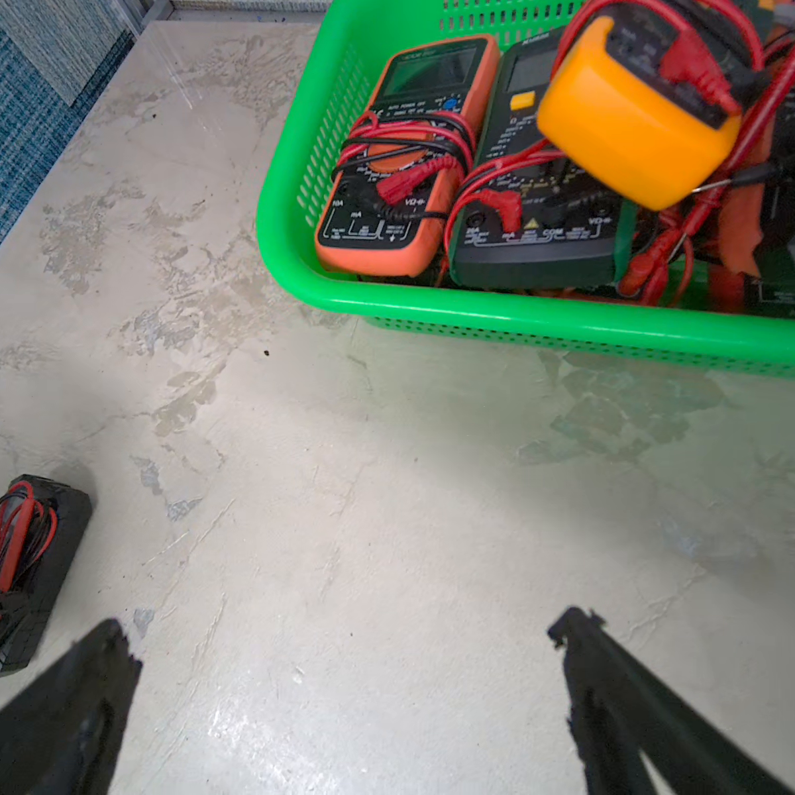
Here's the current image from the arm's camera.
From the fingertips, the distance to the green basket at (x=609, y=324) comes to 165 millimeters.
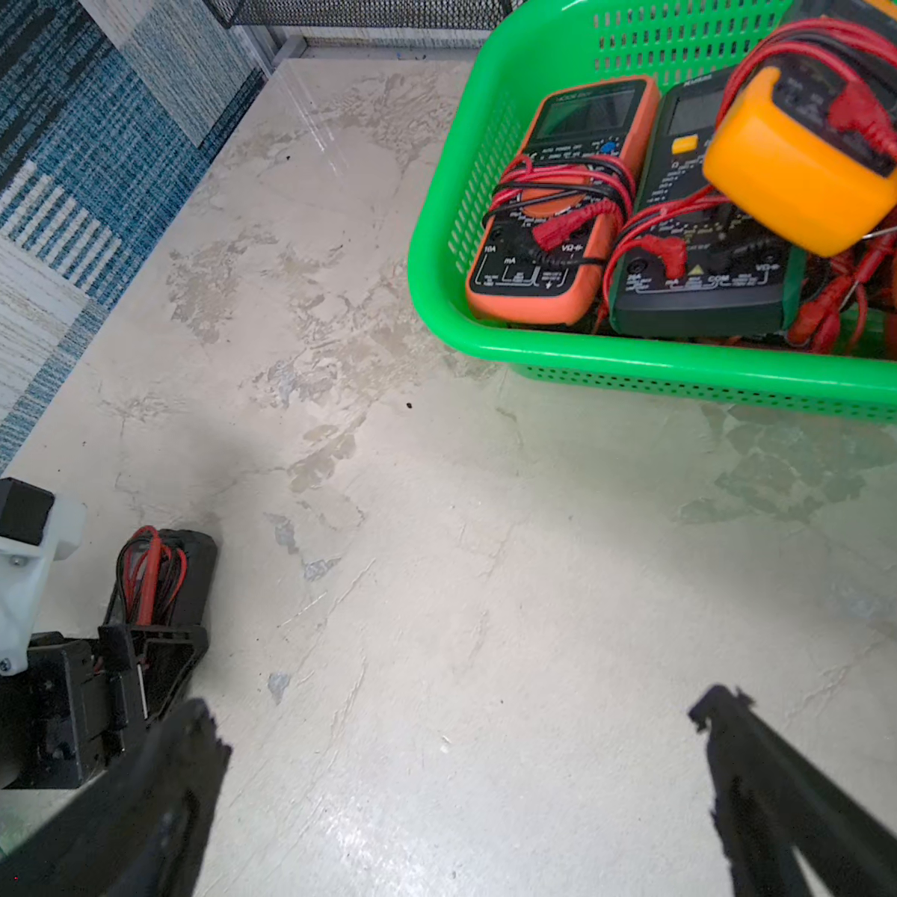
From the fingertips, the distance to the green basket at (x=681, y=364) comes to 181 millimeters.
